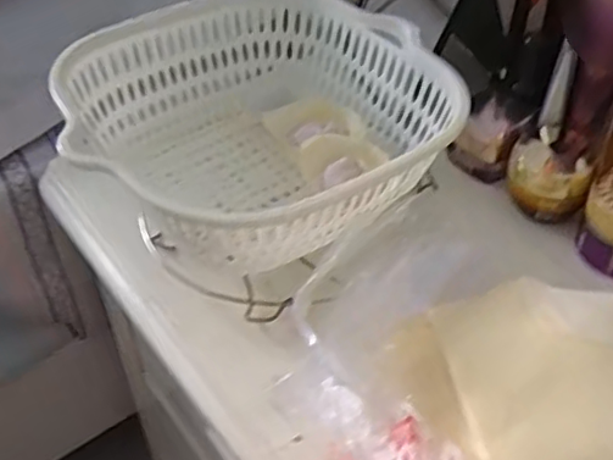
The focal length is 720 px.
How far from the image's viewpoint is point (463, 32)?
1.688ft

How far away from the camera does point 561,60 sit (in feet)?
1.466

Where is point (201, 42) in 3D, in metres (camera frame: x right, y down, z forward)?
(-0.075, -0.134, 0.506)

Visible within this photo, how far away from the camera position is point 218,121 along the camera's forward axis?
508 mm

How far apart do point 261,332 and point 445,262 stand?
0.366ft

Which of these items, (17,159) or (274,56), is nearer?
(274,56)

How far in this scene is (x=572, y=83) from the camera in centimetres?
45.6

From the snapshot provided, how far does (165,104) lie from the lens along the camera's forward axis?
506 millimetres

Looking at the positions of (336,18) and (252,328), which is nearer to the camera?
(252,328)

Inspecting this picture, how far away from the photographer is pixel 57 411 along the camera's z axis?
2.463ft

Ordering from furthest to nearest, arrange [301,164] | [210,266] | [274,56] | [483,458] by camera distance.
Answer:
[274,56] > [301,164] > [210,266] > [483,458]

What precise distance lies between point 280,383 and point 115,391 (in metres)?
0.479

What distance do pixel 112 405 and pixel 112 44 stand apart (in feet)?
1.521

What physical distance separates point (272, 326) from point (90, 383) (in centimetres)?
40.7

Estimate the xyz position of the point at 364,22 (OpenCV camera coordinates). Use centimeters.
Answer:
(4.0, -14.1, 48.6)

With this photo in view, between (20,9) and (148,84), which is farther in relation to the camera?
(20,9)

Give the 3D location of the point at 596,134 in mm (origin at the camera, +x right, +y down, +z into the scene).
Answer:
(190, -63, 474)

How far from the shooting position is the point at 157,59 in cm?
49.1

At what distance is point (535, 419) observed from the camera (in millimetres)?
310

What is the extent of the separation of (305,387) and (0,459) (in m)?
0.519

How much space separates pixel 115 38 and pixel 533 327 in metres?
0.318

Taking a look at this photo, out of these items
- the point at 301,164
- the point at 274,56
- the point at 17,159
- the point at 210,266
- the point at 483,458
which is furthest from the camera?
the point at 17,159

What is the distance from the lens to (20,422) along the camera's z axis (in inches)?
28.61
